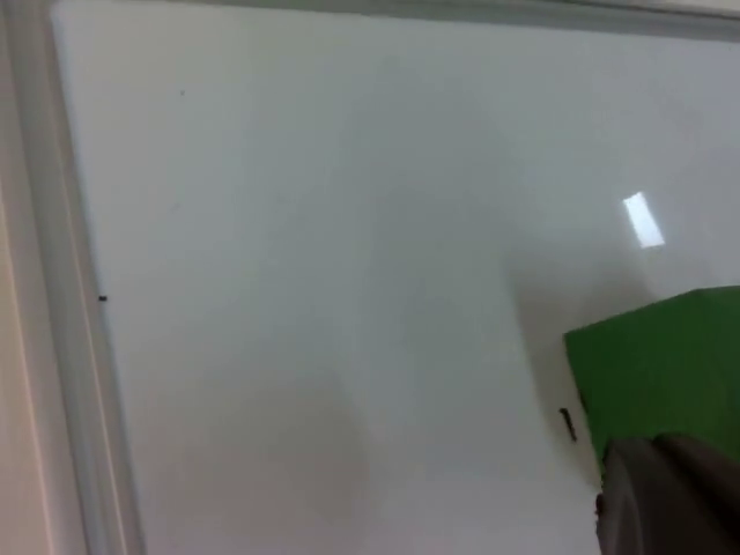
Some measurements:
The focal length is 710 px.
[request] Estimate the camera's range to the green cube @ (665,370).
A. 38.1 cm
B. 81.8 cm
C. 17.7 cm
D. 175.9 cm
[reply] C
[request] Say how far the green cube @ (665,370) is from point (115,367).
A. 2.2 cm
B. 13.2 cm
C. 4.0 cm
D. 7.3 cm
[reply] B
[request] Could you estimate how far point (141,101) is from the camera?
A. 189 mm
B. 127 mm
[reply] A
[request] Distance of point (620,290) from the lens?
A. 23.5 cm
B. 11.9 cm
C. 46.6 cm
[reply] A
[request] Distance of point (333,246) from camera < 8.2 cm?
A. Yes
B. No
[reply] B
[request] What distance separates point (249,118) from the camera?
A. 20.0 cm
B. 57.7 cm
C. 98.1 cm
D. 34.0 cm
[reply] A
